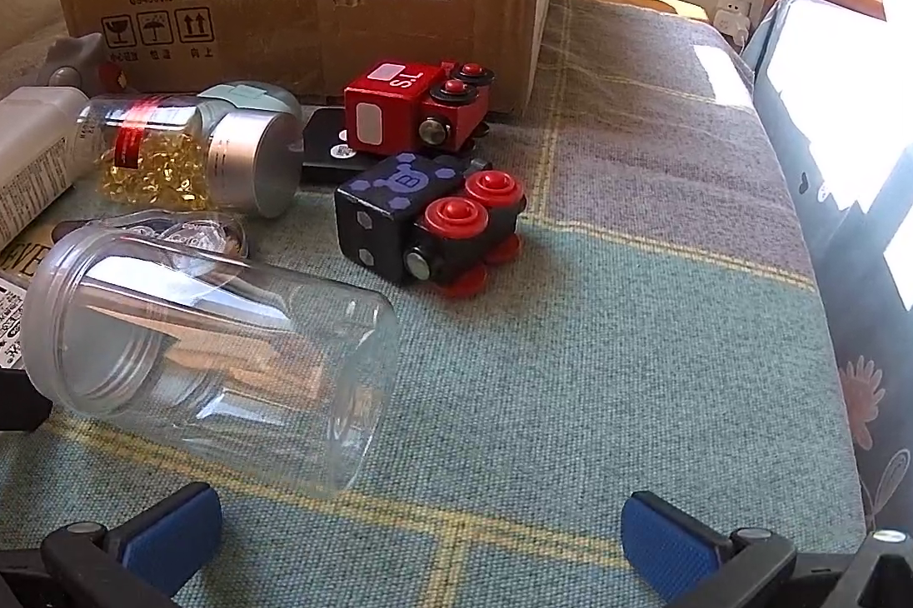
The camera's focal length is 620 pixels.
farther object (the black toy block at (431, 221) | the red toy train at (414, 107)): The red toy train.
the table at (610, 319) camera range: 20 centimeters.
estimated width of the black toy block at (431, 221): 6 centimeters.
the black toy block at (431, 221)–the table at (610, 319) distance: 7 centimeters.
